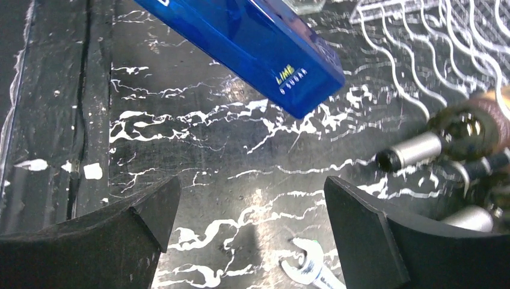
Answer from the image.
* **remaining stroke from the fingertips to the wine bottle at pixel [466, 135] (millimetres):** 114
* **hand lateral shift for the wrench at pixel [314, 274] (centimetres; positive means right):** +6.4
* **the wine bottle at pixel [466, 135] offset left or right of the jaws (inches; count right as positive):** +9.6
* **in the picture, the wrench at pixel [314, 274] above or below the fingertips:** below
